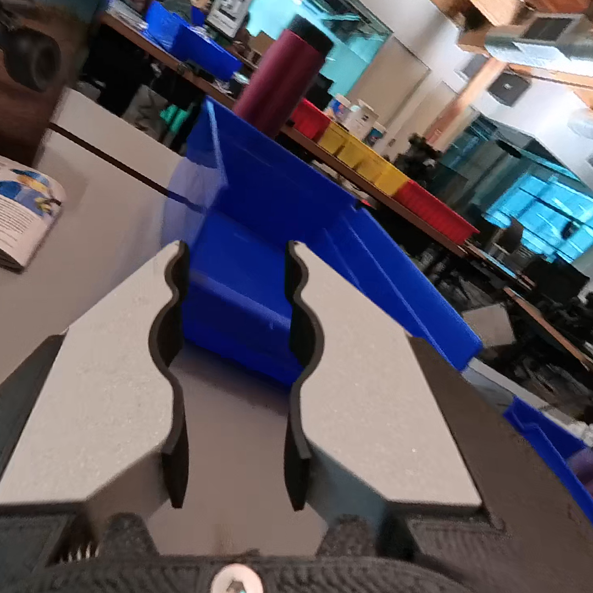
- Estimate how far from the lens the surface at 65,68 is.
- 0.274 m.
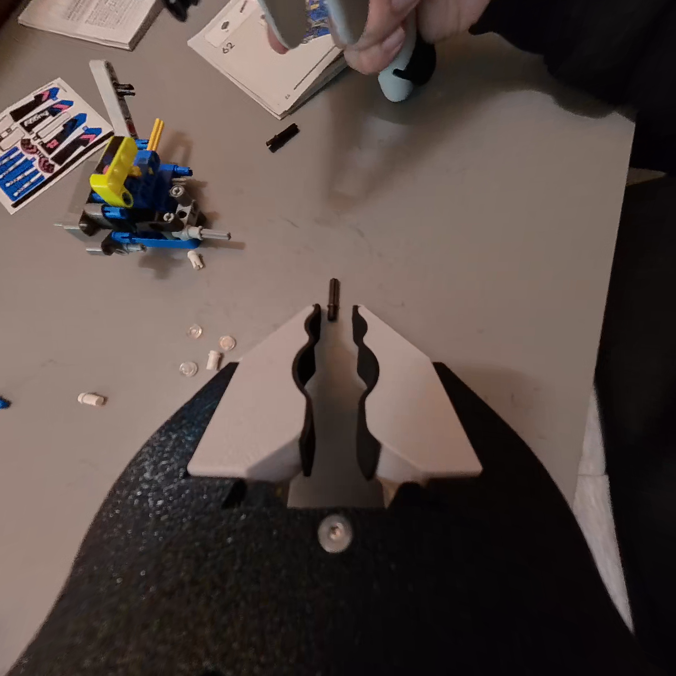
- Estimate how far from the lens the sticker sheet near 43,142 is.
- 0.193 m.
